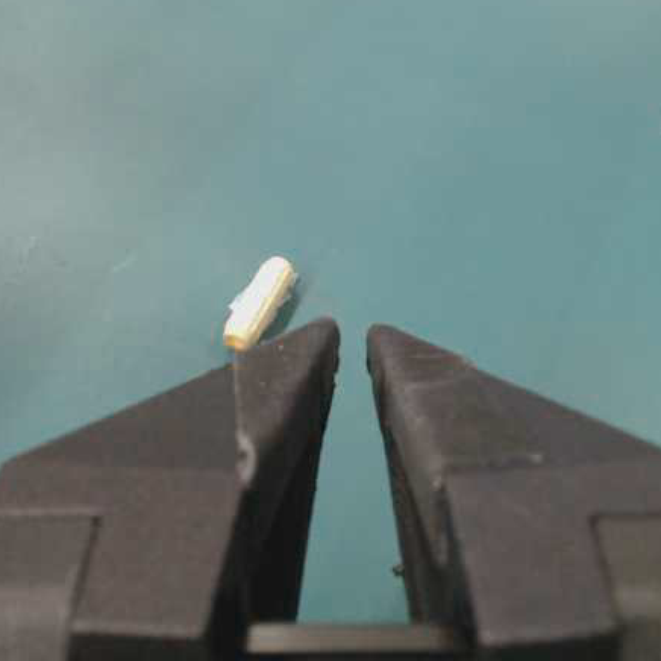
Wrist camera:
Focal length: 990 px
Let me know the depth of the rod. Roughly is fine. About 9 inches.
